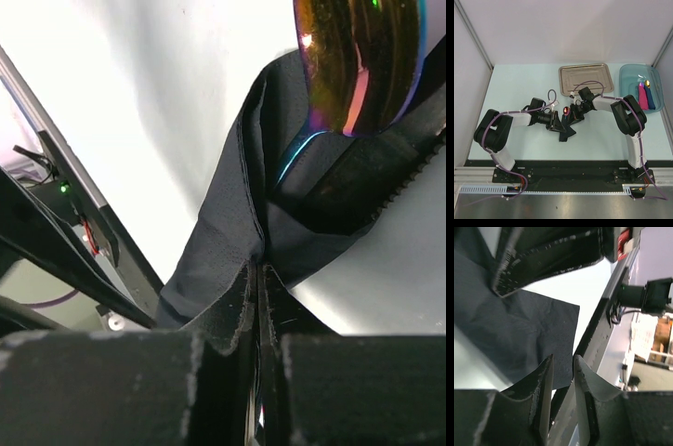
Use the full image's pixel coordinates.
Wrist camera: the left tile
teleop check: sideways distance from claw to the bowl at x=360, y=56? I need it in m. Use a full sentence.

The horizontal offset in the image from the tool tip to the bowl at x=360, y=56 is 0.022 metres right.

